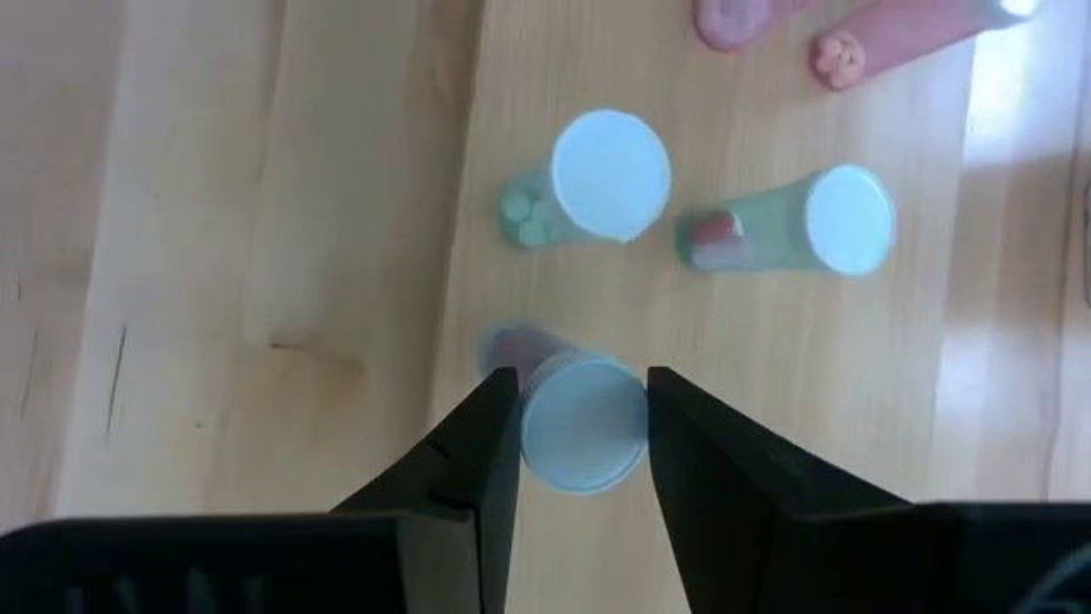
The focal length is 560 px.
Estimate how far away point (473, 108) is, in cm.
16.5
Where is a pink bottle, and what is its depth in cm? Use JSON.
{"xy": [895, 31], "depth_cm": 17.2}
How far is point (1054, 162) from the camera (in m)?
0.296
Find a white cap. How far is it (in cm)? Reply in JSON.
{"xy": [611, 162], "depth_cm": 11.2}
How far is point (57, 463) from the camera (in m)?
0.173
